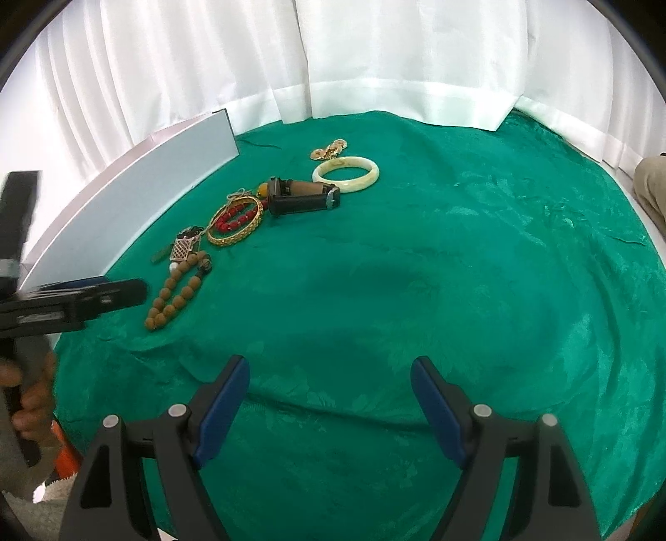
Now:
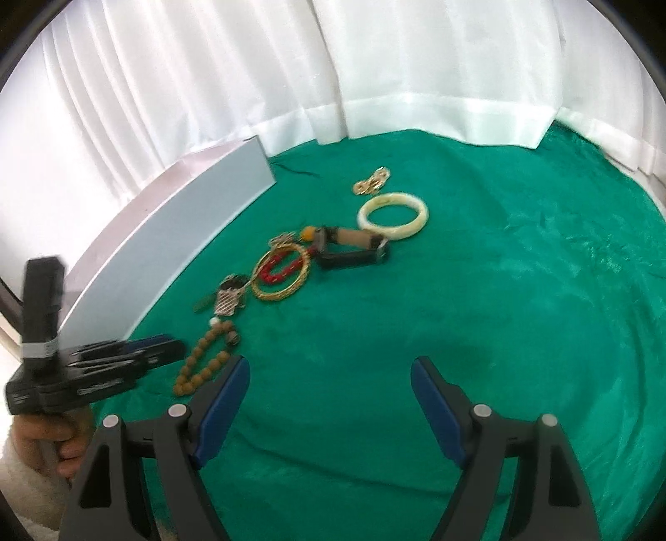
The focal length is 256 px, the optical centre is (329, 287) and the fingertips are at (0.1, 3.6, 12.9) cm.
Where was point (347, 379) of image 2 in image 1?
[294, 305]
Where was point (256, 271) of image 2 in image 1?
[212, 221]
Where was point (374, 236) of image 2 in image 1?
[325, 186]
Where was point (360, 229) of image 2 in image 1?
[313, 182]
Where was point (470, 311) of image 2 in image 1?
[418, 246]
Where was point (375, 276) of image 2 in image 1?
[325, 219]
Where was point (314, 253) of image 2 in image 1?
[267, 202]
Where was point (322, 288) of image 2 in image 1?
[273, 230]
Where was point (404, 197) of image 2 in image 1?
[358, 159]
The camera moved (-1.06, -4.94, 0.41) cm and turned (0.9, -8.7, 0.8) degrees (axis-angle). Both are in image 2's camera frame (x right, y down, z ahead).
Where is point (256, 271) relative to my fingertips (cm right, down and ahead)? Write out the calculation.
In image 1: (212, 221)
Lens distortion: too large to triangulate
Estimated depth ≈ 26.7 cm
Right of the camera ≈ -7.8 cm
Down from the camera ≈ -1.7 cm
From the fingertips = (right, down, depth) - fingertips = (-7.8, -1.7, 26.7) - (0.1, 3.6, 12.9) = (-7.9, -5.3, 13.8) cm
Is that point where the fingertips would close? no
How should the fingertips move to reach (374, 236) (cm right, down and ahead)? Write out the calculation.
In image 1: (325, 186)
Lens distortion: too large to triangulate
Estimated depth ≈ 23.8 cm
Right of the camera = (x - centre x) * depth / focal length = (374 - 329) * 23.8 / 256 = 4.2 cm
Down from the camera = (y - centre y) * depth / focal length = (236 - 287) * 23.8 / 256 = -4.7 cm
From the fingertips = (right, down, depth) - fingertips = (4.2, -4.7, 23.8) - (0.1, 3.6, 12.9) = (4.1, -8.3, 10.9) cm
Is that point where the fingertips would close? no
